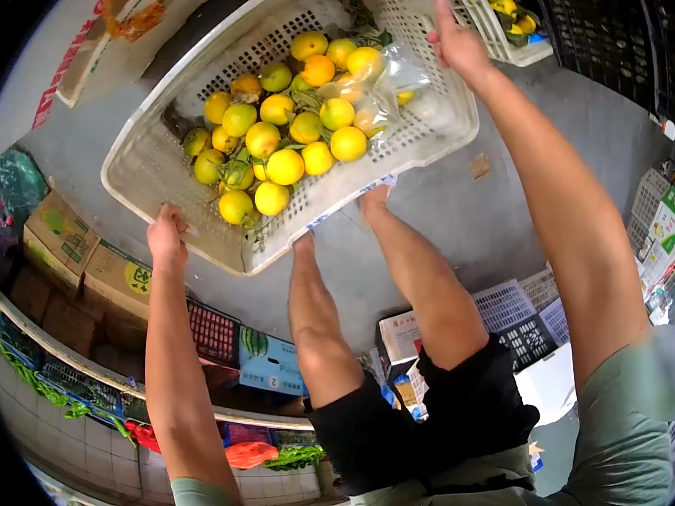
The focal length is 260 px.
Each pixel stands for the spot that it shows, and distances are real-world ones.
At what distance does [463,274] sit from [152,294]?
127.0 centimetres

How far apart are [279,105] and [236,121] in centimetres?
9.6

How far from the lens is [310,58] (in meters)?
0.415

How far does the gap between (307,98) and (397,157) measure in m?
0.230

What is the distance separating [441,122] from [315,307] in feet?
1.590

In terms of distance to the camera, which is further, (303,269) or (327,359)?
(303,269)

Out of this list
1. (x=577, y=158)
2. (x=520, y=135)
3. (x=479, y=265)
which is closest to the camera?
(x=577, y=158)

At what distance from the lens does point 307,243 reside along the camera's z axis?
76.2cm

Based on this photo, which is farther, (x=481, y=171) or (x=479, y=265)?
(x=479, y=265)

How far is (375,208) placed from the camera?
72.5cm

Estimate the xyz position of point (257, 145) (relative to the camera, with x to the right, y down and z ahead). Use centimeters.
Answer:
(-16.7, -21.5, 47.7)

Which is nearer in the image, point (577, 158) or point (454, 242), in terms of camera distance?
point (577, 158)

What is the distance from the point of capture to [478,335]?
1.164 feet

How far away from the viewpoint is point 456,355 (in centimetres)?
35.7

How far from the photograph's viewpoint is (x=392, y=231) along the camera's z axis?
603 millimetres

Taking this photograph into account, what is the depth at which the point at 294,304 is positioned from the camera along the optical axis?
0.577 meters

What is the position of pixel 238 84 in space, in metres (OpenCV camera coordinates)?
(-0.223, -0.361, 0.443)

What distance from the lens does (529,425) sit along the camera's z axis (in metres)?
0.285

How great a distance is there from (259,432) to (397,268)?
2.878 feet

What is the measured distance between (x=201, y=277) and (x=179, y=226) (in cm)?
61.1

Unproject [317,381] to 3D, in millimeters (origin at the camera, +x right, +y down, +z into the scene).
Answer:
(-38, 224, 414)

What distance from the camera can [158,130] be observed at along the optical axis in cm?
45.1

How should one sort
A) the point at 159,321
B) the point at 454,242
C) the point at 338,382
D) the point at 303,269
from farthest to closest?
the point at 454,242 → the point at 303,269 → the point at 338,382 → the point at 159,321
